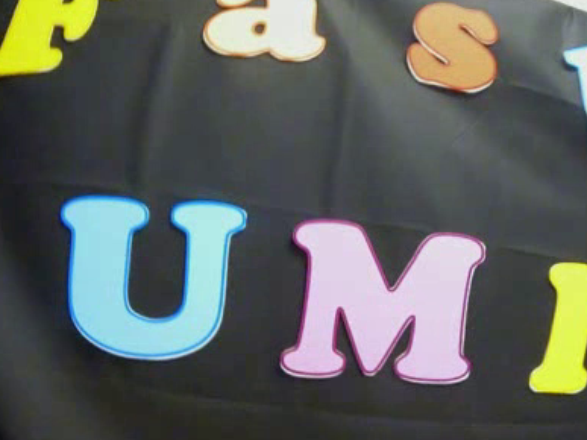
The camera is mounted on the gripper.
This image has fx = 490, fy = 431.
[INFO] camera depth of the point at 156,160 (millimetres): 834
[INFO] lens-to-point at 586,381 distance (millimetres): 805
[INFO] range to the point at 454,38 (millimetres): 904
